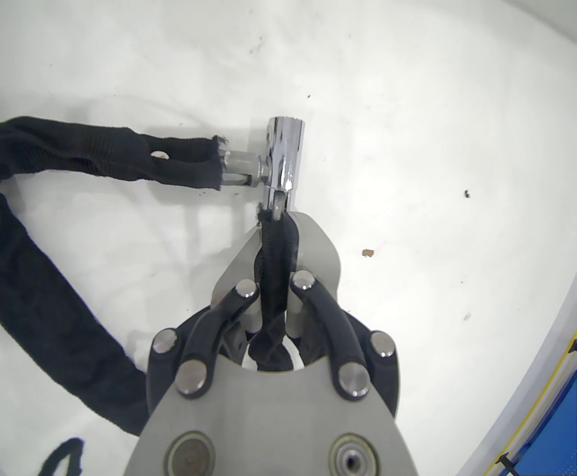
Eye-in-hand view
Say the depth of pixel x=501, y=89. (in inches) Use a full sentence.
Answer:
In camera coordinates, pixel x=501, y=89 has a depth of 5.3 inches.
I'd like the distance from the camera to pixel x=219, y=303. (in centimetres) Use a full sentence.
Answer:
The camera is separated from pixel x=219, y=303 by 8.4 centimetres.
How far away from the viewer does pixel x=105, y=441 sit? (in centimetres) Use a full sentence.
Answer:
From where the picture was taken, pixel x=105, y=441 is about 15.3 centimetres away.
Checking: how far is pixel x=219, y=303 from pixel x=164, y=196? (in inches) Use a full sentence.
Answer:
Measured point to point, pixel x=219, y=303 and pixel x=164, y=196 are 2.7 inches apart.
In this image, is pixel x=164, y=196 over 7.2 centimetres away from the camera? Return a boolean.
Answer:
true
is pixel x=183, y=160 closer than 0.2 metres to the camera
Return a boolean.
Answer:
true
